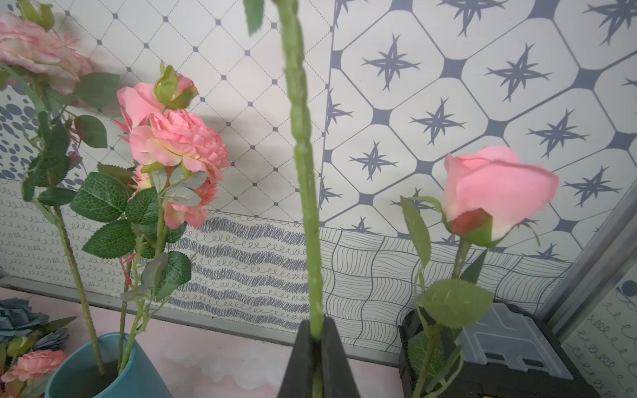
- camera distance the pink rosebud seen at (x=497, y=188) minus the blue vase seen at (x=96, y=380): -11.3 centimetres
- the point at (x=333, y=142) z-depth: 32.3 centimetres
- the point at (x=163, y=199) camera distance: 20.5 centimetres
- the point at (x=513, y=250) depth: 36.1 centimetres
